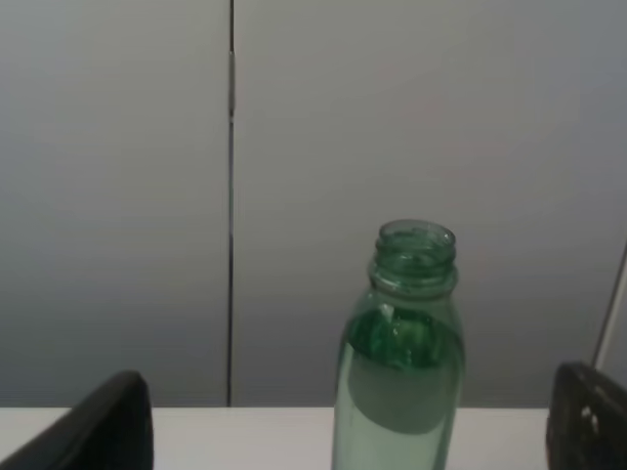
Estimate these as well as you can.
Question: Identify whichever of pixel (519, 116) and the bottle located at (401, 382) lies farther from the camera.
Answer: pixel (519, 116)

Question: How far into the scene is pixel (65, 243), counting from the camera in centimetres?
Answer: 59.5

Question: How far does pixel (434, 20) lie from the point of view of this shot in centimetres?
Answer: 52.6

